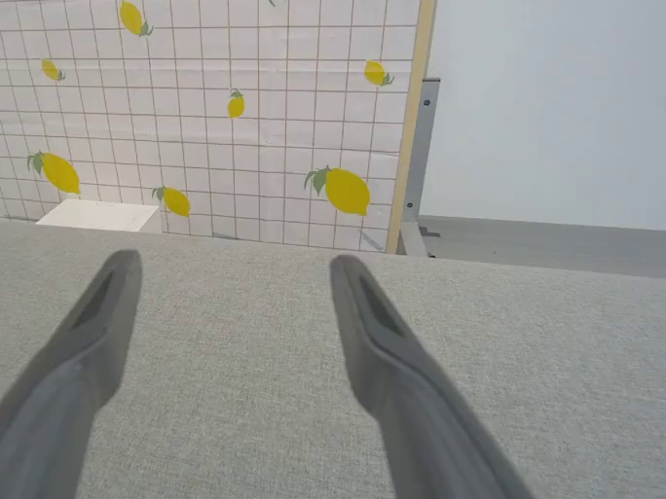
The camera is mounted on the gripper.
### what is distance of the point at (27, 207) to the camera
~37.3 inches

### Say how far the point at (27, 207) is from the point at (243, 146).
~20.8 inches

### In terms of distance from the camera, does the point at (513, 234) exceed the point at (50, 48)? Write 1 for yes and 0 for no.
1

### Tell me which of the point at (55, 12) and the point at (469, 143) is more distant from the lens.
the point at (469, 143)

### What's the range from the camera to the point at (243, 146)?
~33.6 inches

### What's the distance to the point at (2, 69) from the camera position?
~31.0 inches

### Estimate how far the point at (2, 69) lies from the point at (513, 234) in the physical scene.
~42.5 inches

